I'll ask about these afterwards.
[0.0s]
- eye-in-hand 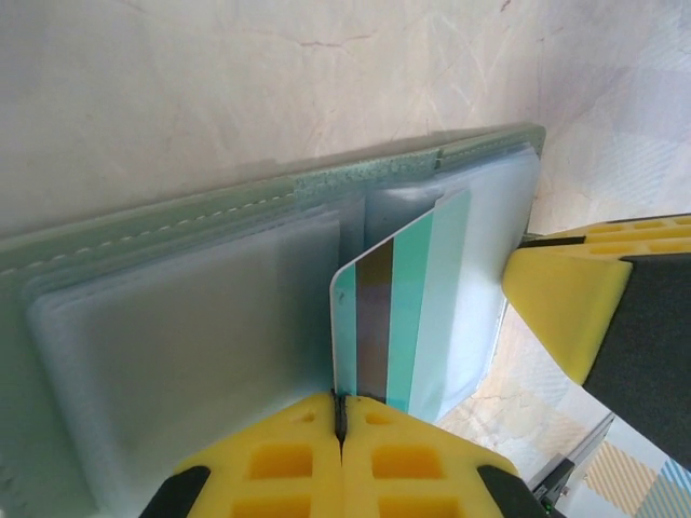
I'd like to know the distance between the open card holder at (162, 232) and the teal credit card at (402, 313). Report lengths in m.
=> 0.061 metres.
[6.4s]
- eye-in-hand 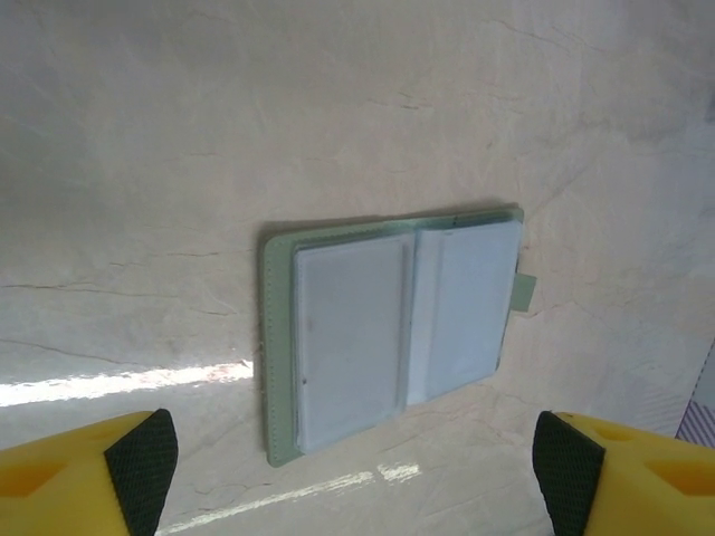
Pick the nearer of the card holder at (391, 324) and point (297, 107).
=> Point (297, 107).
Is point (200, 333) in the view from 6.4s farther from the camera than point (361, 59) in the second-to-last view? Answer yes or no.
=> Yes.
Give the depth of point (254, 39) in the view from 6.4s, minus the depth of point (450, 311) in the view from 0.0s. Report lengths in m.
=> 0.021 metres.
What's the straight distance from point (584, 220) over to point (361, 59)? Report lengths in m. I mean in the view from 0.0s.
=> 0.170 metres.
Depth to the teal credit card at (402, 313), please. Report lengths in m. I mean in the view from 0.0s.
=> 0.105 metres.
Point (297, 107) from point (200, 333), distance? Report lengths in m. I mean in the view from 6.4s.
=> 0.090 metres.
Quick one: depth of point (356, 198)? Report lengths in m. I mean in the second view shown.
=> 0.185 metres.
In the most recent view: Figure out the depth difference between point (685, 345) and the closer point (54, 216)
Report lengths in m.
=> 0.378 metres.
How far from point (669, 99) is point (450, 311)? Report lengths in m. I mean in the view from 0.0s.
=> 0.200 metres.
